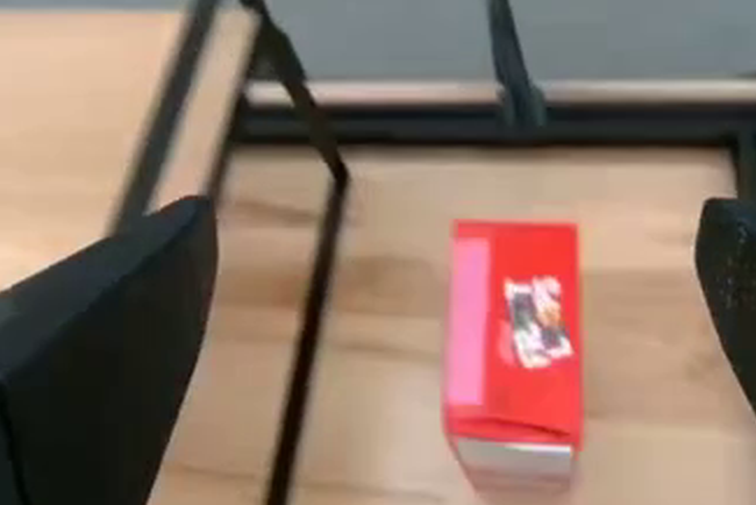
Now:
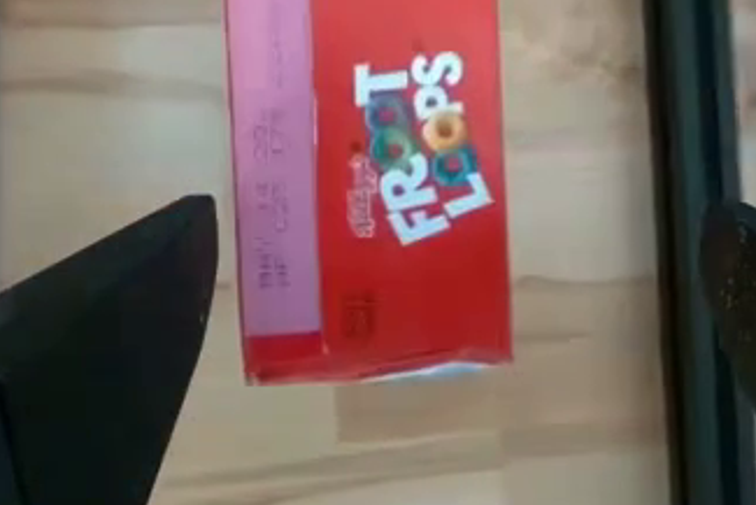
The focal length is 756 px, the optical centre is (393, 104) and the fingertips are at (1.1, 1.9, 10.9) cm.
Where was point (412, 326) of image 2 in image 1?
[528, 410]
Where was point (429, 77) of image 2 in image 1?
[541, 288]
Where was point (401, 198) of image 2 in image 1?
[525, 345]
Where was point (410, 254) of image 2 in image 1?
[529, 373]
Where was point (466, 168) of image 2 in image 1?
[559, 334]
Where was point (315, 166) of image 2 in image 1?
[484, 325]
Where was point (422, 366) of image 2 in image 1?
[537, 442]
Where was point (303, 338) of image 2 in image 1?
[473, 407]
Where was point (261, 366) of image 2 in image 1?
[451, 420]
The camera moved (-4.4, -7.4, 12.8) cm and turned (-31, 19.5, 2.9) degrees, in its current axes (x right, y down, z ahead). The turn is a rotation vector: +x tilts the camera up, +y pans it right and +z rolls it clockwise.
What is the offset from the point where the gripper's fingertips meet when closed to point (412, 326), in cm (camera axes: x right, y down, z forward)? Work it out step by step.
In image 1: (528, 410)
Lens distortion: small
With the camera's turn undone = (528, 410) rotated by (31, -19.5, -2.9) degrees = (266, -19)
Disparity in y = -19 - 326 = -345 px
Pixels from centre = -19 - 104 = -123 px
Depth = (focal length * move down - pixels from centre * move ahead) / disparity = (756 * (-7.4) - (-123) * 12.8) / (-345) = (-5594.4 - (-1574.4)) / (-345) = -4020 / (-345) = 11.7 cm
Right of the camera = (x - centre x) * depth / focal length = (412 - 393) * 11.7 / 756 = 0.3 cm
Down from the camera = (y - centre y) * depth / focal length = (326 - 104) * 11.7 / 756 = 3.4 cm
Offset = (right, down, depth) - fingertips = (0.3, 3.4, 11.7) - (1.1, 1.9, 10.9) = (-0.8, 1.5, 0.8) cm
Between the fingers? maybe
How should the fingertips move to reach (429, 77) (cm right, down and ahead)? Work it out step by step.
In image 1: (541, 288)
Lens distortion: small
With the camera's turn undone = (541, 288) rotated by (31, -19.5, -2.9) degrees = (273, -137)
Disparity in y = -137 - 77 = -214 px
Pixels from centre = -137 - 104 = -241 px
Depth = (focal length * move down - pixels from centre * move ahead) / disparity = (756 * (-7.4) - (-241) * 12.8) / (-214) = (-5594.4 - (-3084.8)) / (-214) = -2509.6 / (-214) = 11.7 cm
Right of the camera = (x - centre x) * depth / focal length = (429 - 393) * 11.7 / 756 = 0.6 cm
Down from the camera = (y - centre y) * depth / focal length = (77 - 104) * 11.7 / 756 = -0.4 cm
Offset = (right, down, depth) - fingertips = (0.6, -0.4, 11.7) - (1.1, 1.9, 10.9) = (-0.5, -2.3, 0.8) cm
Between the fingers? no
